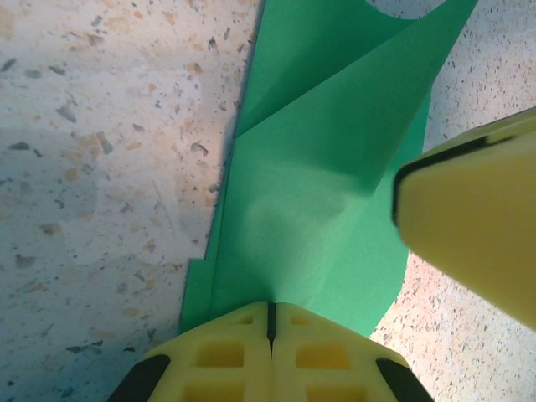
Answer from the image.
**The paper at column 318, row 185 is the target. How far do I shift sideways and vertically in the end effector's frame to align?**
Right by 1.3 cm, up by 3.5 cm.

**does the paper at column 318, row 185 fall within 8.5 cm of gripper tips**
Yes.

